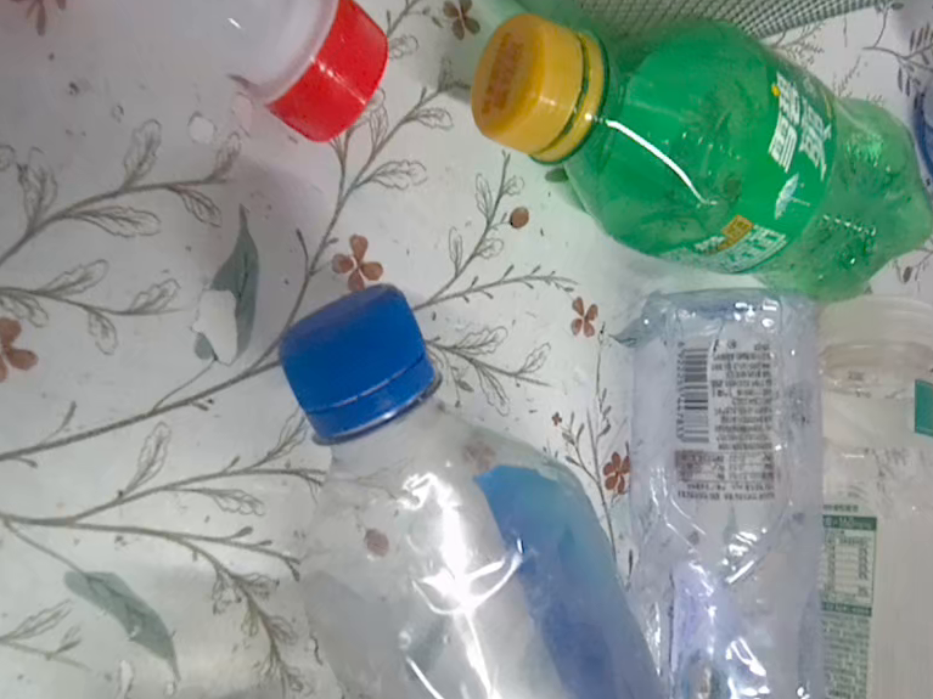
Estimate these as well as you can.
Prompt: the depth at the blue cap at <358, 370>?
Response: Depth: 6.5 inches.

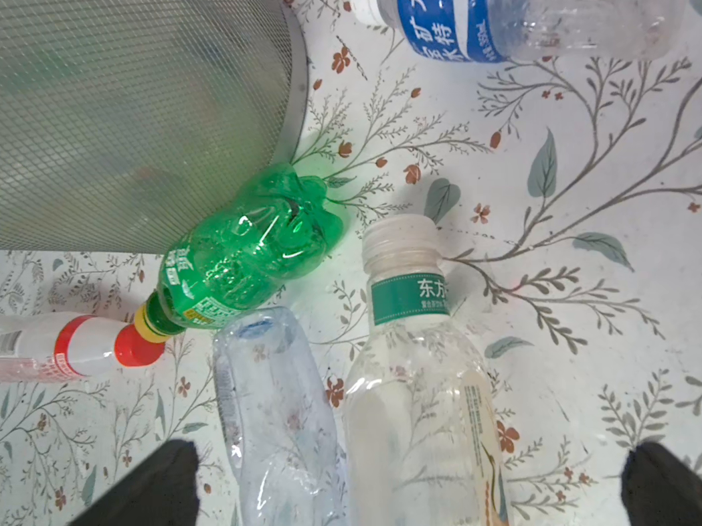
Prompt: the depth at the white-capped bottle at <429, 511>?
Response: Depth: 6.8 inches.

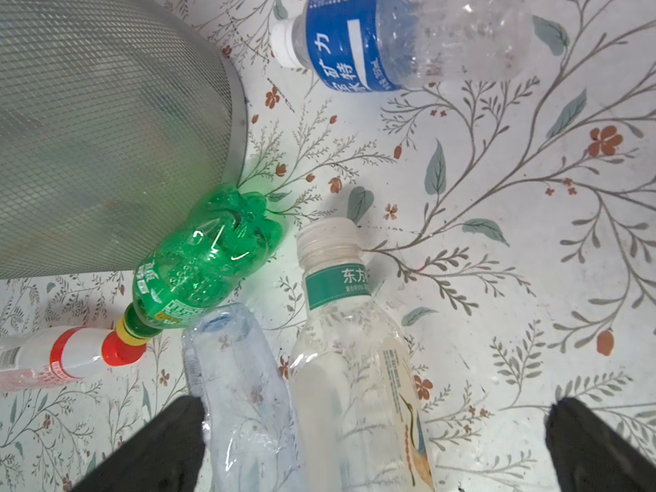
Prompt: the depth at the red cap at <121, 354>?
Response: Depth: 13.0 inches.

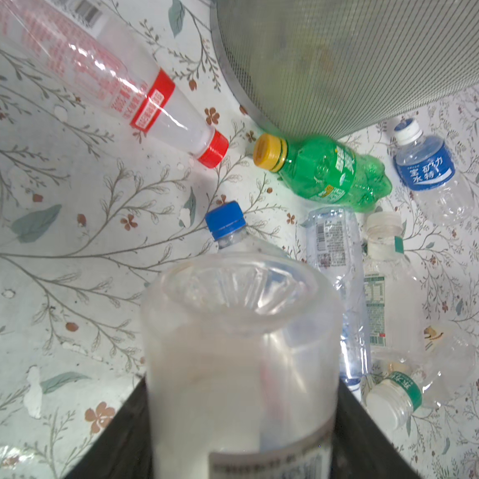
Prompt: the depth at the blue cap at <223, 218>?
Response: Depth: 8.4 inches.

